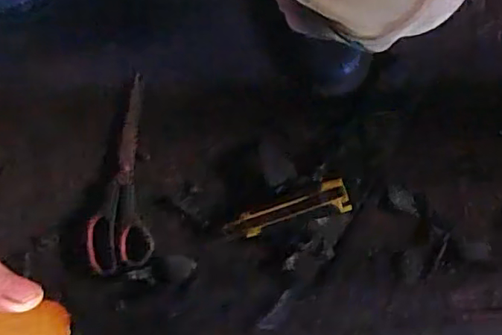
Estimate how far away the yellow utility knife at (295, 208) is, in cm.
59.5
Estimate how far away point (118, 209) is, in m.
0.608
